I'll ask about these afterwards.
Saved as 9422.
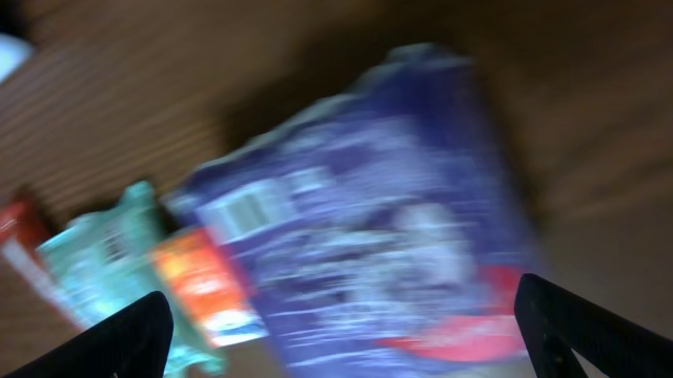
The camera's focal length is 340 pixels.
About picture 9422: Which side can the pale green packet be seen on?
Left

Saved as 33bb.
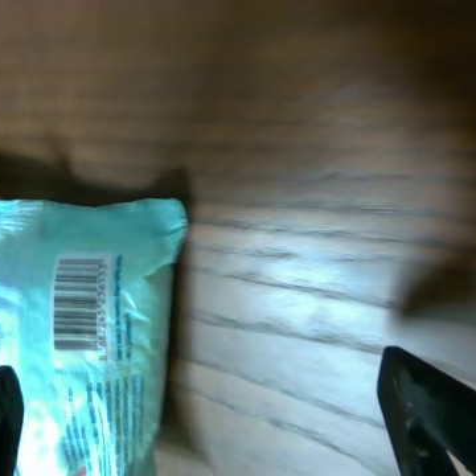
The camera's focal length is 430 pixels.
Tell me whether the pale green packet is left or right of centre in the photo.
Left

